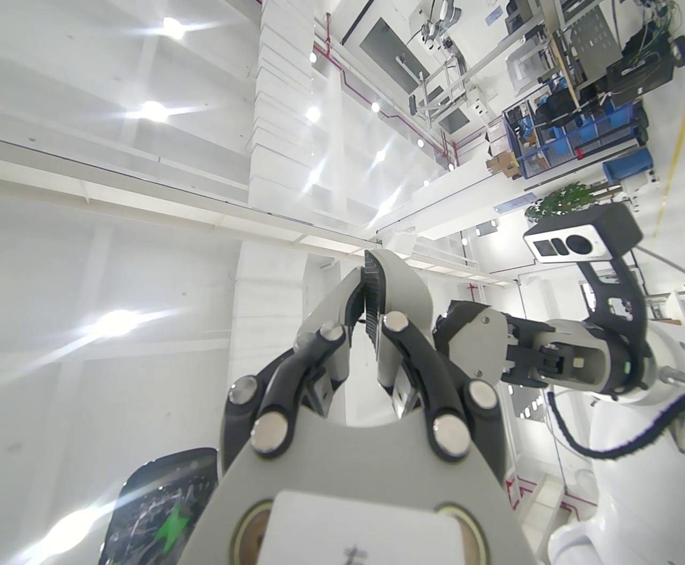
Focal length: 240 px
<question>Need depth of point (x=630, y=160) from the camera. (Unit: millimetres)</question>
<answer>3636 mm</answer>
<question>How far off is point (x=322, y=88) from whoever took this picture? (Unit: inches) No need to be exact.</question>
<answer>213 in</answer>
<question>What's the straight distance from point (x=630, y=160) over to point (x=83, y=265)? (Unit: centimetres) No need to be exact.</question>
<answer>805 cm</answer>
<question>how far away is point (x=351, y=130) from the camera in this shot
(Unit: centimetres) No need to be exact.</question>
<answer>590 cm</answer>
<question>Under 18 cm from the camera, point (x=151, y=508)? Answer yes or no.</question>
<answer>no</answer>
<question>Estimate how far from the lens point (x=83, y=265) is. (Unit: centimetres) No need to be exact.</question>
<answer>324 cm</answer>
